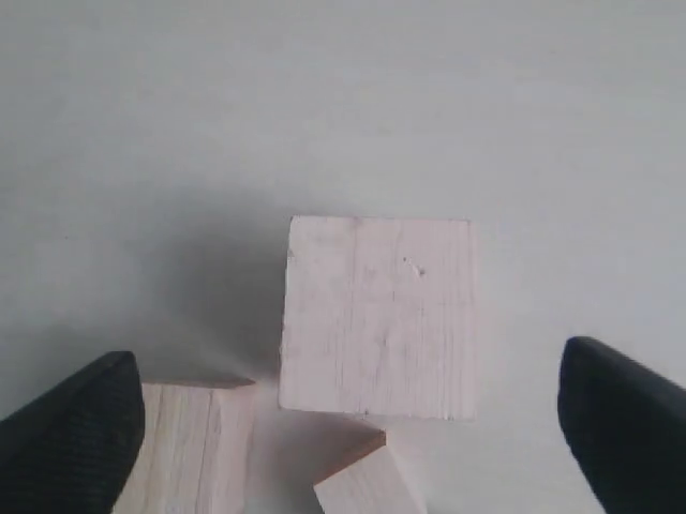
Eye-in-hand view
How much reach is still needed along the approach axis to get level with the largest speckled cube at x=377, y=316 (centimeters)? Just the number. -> 8.2
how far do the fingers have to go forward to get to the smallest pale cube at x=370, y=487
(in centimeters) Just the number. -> 8.7
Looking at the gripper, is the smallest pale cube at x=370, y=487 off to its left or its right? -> right
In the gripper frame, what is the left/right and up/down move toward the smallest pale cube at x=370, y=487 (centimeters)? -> right 1.3 / down 12.0
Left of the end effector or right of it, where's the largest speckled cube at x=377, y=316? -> right
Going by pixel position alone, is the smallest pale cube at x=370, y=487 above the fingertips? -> no
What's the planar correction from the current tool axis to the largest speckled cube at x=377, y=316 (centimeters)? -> right 1.4 / down 2.8
